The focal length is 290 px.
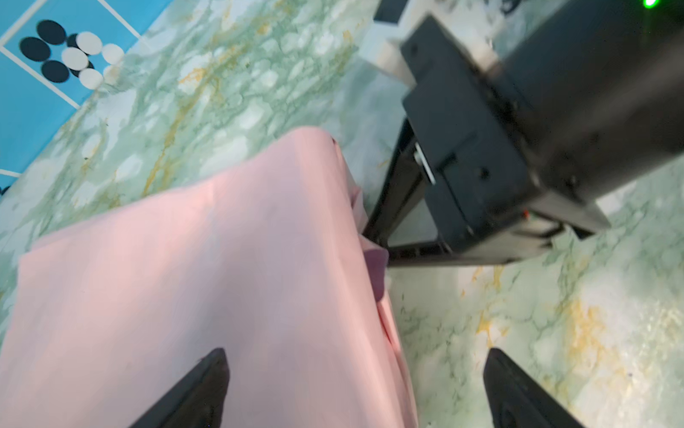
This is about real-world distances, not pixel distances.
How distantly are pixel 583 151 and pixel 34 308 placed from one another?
248 mm

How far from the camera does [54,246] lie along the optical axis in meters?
0.167

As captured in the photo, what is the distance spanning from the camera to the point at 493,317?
163 millimetres

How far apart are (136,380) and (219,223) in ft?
0.240

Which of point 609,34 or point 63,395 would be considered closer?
point 609,34

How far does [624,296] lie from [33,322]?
305mm

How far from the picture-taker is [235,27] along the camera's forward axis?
0.317 metres

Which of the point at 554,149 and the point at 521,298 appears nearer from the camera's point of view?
the point at 554,149

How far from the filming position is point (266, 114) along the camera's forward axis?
10.32 inches

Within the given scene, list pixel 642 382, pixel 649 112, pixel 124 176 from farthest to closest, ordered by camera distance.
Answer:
pixel 124 176 → pixel 642 382 → pixel 649 112

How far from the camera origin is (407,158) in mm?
128

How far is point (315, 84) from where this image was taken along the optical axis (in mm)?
255

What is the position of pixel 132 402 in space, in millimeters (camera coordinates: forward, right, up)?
(134, -91, -76)

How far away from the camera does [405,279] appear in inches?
7.21

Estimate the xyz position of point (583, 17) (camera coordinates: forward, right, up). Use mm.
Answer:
(72, 65, 49)

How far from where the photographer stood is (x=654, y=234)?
5.89 inches

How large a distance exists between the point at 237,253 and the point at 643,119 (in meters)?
0.145

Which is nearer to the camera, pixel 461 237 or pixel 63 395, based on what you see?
pixel 461 237

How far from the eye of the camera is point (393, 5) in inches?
5.66

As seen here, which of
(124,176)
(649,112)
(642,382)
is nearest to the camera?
(649,112)

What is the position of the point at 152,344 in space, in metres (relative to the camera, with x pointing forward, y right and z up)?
(0.139, -0.086, -0.056)

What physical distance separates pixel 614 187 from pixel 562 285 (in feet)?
0.312

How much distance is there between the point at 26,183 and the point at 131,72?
16.4 centimetres
